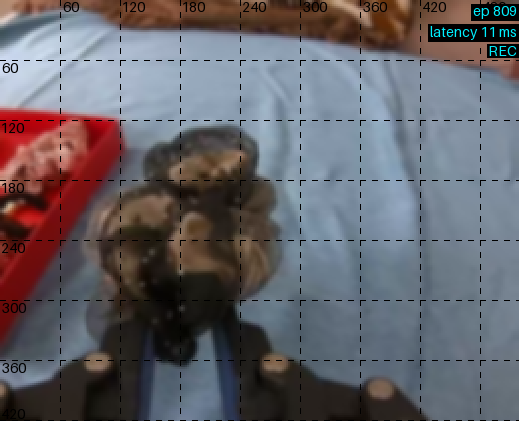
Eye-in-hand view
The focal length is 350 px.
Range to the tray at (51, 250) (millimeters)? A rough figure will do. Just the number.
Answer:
222
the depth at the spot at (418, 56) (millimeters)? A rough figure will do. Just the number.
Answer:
537
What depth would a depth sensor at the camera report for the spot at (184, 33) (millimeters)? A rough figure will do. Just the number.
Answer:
518
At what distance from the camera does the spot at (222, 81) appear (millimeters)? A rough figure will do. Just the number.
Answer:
405
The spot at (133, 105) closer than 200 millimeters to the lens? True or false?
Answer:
False.
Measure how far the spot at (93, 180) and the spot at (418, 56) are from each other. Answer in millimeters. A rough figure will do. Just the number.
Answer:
570
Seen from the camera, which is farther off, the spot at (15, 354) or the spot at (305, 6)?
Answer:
spot at (305, 6)
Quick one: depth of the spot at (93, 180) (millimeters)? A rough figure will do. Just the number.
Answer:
267
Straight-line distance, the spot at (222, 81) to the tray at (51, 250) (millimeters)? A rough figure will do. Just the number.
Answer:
286
